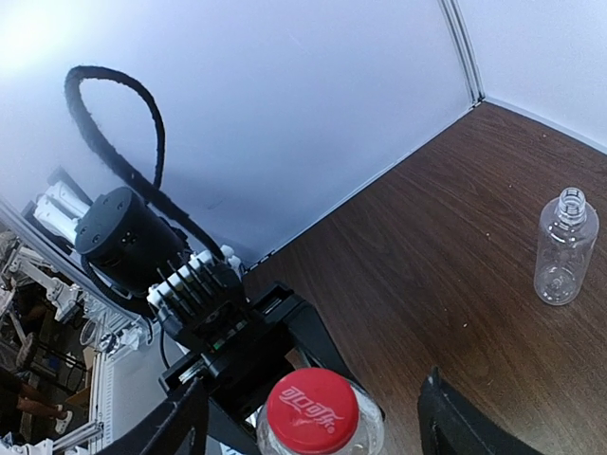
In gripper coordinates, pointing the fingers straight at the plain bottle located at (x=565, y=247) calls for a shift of 252 mm to the right and 32 mm down.
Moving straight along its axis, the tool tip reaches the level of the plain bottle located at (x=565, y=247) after 156 mm.
